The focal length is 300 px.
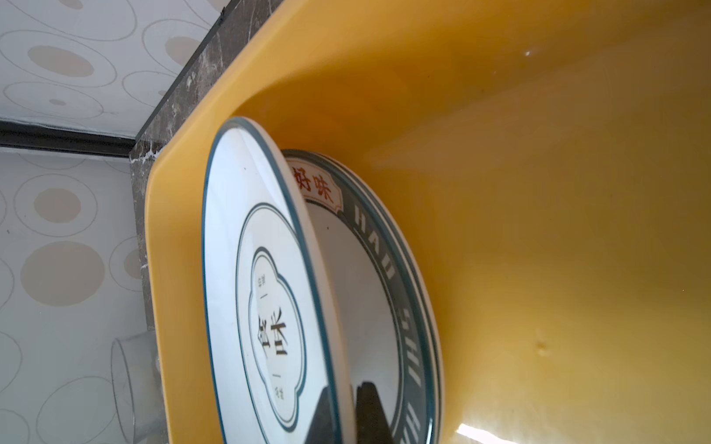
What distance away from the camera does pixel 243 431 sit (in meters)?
0.186

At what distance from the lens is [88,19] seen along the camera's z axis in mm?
309

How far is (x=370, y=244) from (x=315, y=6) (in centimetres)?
8.3

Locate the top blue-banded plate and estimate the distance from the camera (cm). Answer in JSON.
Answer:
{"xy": [266, 318], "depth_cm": 15.6}

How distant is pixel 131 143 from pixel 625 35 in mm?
709

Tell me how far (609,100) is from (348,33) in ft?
0.287

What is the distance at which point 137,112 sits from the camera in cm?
48.7

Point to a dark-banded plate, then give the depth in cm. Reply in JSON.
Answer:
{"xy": [403, 290], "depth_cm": 11.7}

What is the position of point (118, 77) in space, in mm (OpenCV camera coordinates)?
(-323, -184, 400)

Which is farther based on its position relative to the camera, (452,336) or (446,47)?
(452,336)

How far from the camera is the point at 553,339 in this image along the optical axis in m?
0.110

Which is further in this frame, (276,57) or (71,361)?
(71,361)

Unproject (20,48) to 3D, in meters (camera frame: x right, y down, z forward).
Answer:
(-0.379, -0.184, 0.332)

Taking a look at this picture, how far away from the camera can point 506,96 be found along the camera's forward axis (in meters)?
0.118

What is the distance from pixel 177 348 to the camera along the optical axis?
0.222 m

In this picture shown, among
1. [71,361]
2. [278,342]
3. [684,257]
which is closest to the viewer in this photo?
[684,257]

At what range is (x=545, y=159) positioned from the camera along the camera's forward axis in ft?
0.362

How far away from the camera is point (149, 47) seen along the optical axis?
0.355 meters

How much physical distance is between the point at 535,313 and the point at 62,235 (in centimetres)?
70.0
